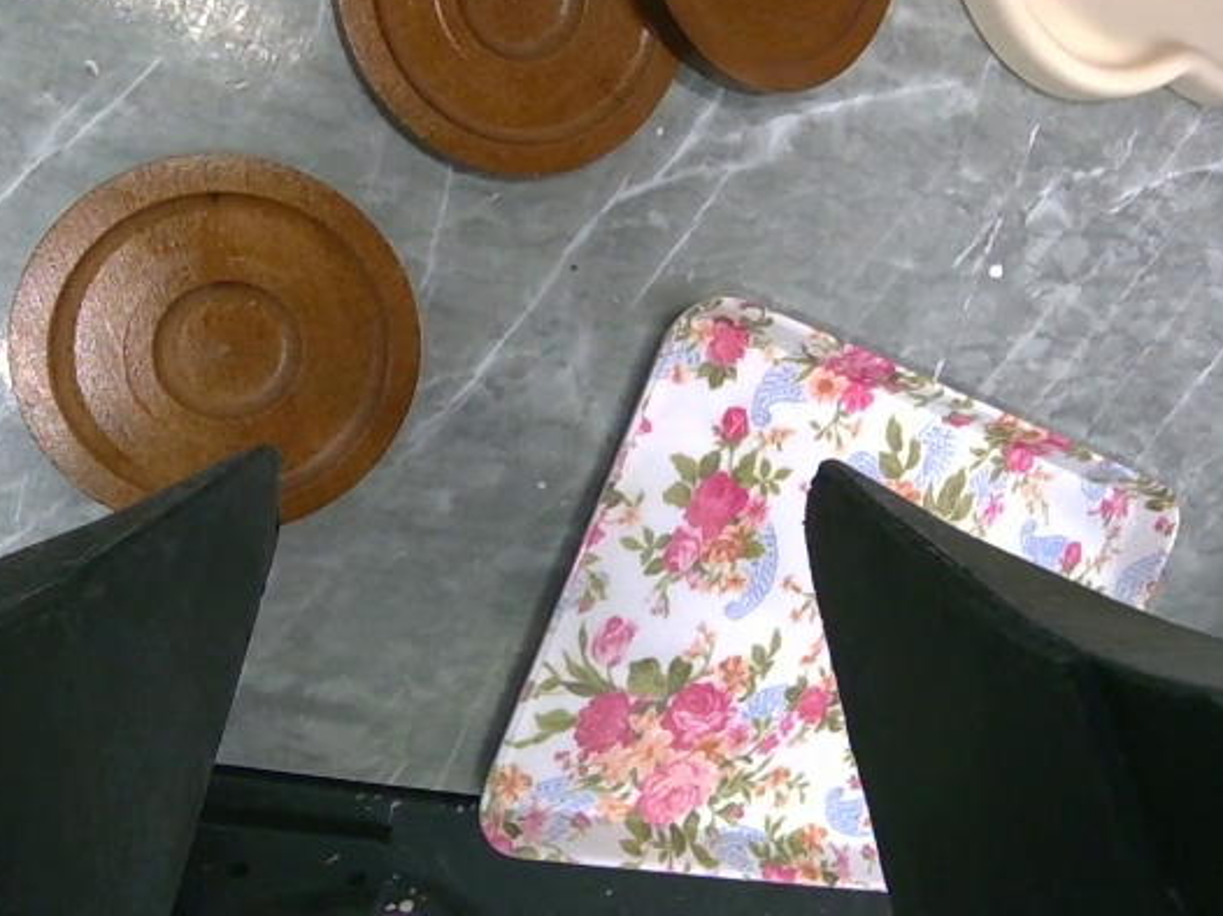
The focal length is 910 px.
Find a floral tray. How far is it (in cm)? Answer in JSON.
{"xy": [675, 742], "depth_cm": 35.5}
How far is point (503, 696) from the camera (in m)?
0.326
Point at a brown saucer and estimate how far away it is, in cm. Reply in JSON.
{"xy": [210, 310], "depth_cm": 25.7}
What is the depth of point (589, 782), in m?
0.344
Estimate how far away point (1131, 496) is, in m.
0.426
